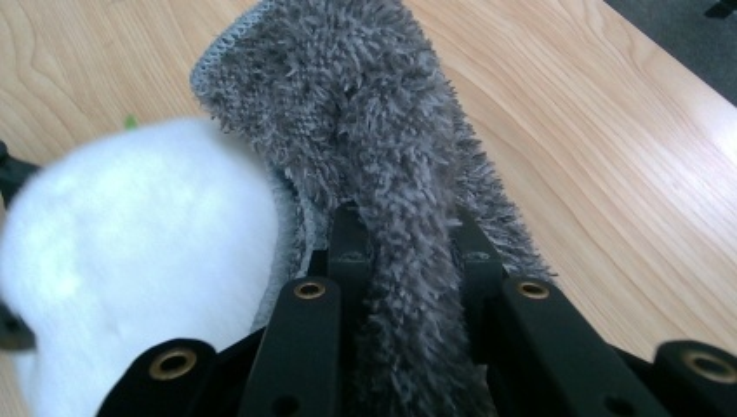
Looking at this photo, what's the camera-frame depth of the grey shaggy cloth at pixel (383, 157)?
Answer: 8.9 cm
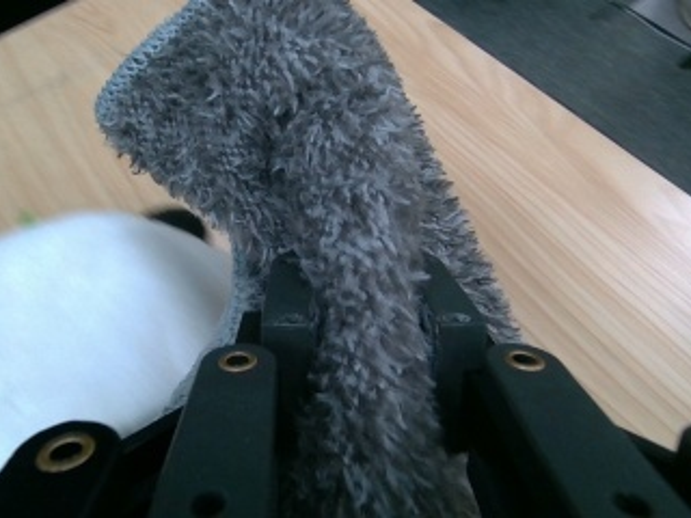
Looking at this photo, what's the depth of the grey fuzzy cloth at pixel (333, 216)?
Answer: 8.6 cm
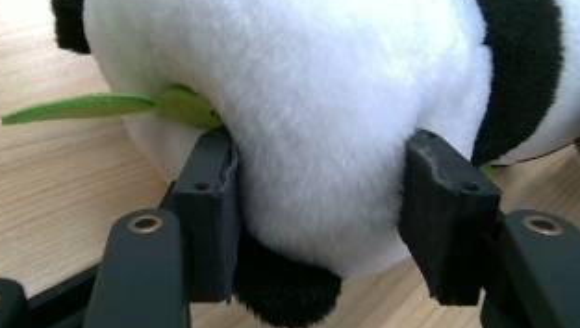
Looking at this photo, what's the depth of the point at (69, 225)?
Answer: 14.5 cm
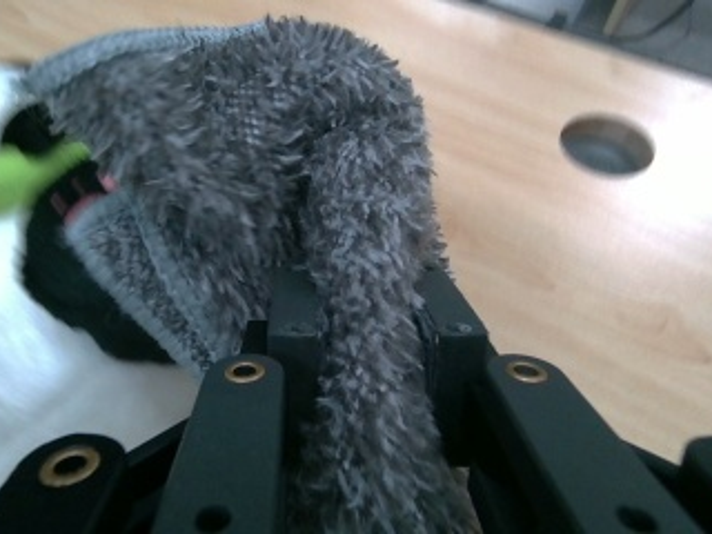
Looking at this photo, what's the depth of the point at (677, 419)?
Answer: 20.3 cm
